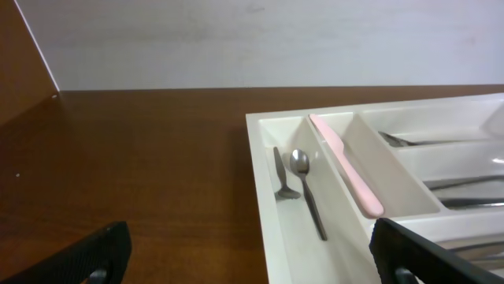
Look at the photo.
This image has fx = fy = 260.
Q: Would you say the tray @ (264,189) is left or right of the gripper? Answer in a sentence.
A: I'd say right.
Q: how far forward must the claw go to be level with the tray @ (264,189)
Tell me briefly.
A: 159mm ahead.
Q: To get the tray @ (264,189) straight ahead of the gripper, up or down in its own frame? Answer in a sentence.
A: You'd move down.
